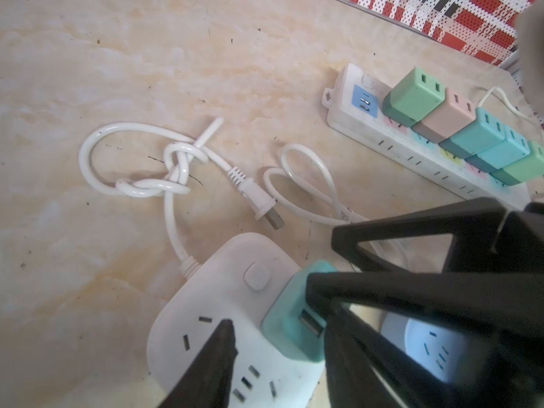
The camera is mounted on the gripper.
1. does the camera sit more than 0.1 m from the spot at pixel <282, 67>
yep
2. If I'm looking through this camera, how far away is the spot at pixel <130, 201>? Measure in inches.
6.7 in
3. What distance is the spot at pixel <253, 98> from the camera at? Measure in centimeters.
24.4 cm
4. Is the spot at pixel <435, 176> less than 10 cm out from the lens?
nope
